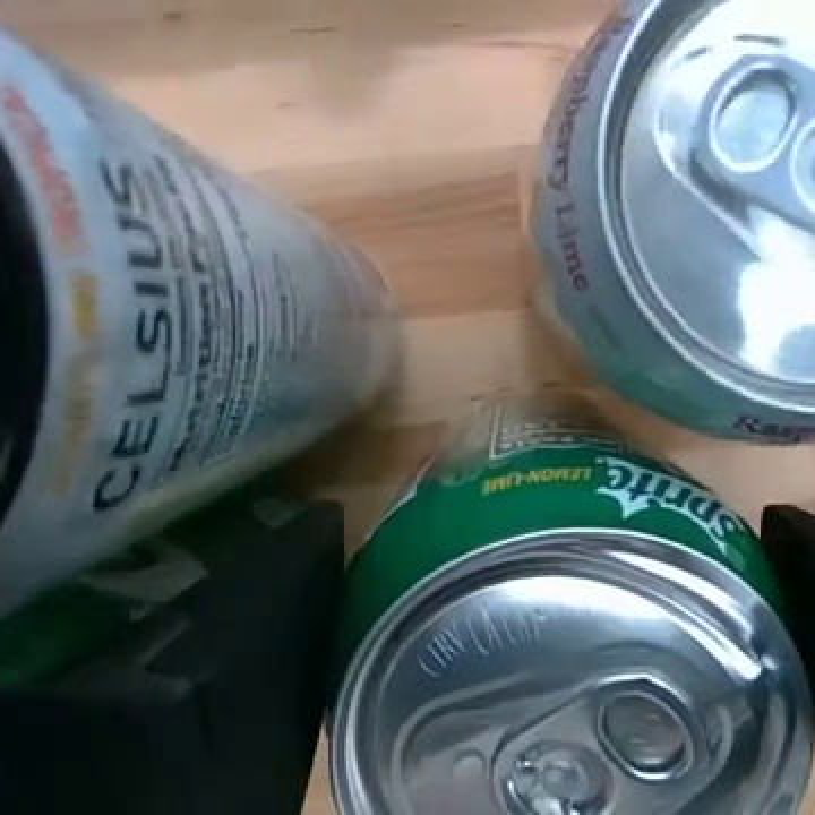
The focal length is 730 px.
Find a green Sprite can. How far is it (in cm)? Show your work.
Pixel: (569, 657)
Endpoints: (345, 608), (779, 608)
Size in the image = 779 - 345 = 434 px
True size ~ 4.8 cm
Distance from the camera = focal length * true size / size in the image = 730 * 4.8 / 434 = 8.1 cm
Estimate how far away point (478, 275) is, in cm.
19.9
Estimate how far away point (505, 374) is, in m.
0.20
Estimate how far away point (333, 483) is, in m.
0.20
